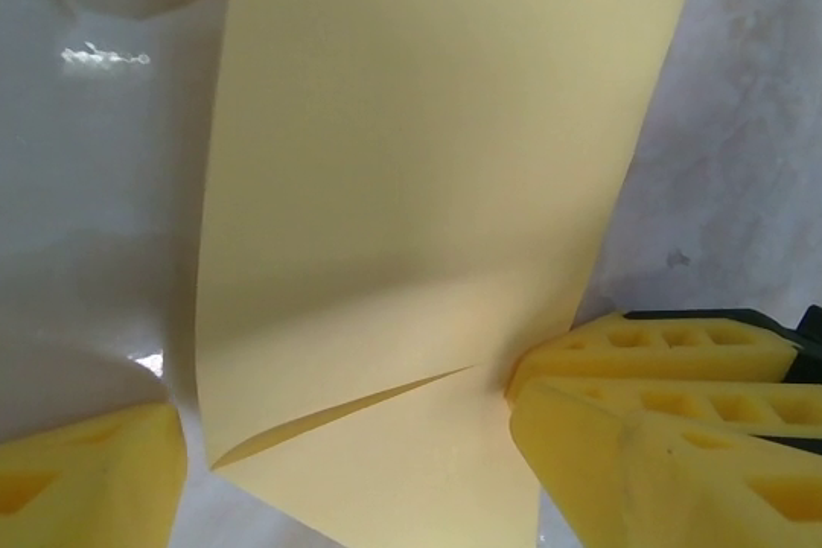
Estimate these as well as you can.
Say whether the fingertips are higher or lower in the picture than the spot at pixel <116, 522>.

Higher

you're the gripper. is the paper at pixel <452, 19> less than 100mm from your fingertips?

Yes

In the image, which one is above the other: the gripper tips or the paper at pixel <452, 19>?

The paper at pixel <452, 19>

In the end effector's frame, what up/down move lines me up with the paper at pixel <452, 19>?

Up 57mm

